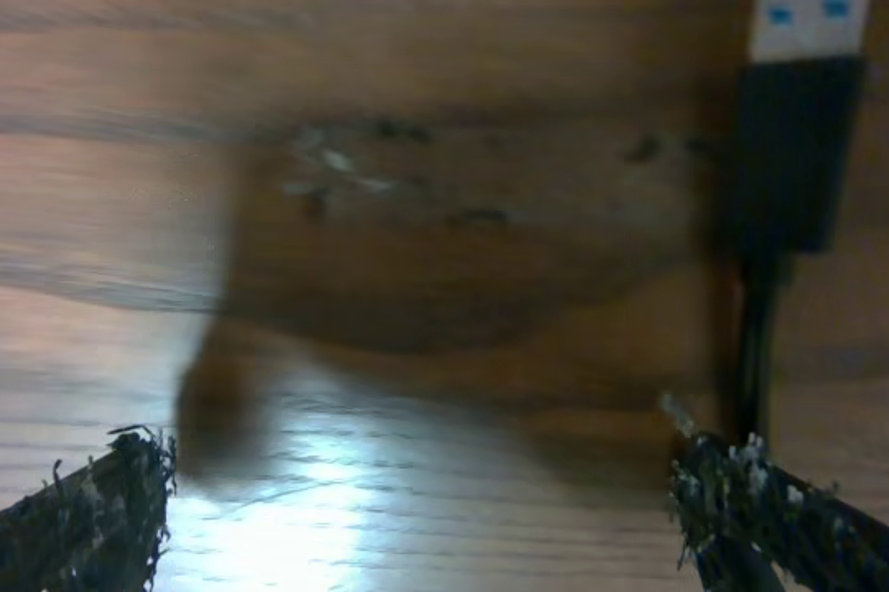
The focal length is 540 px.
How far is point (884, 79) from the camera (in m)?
0.085
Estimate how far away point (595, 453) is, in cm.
10.1
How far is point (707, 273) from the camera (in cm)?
9.3
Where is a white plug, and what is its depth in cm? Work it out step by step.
Pixel: (805, 30)
Opposite edges: (753, 31), (863, 31)
Apparent size = 863 − 753 = 110 px
Physical size ≈ 1.7 cm
Distance = focal length × physical size / apparent size = 540 × 1.7 / 110 = 8.3 cm
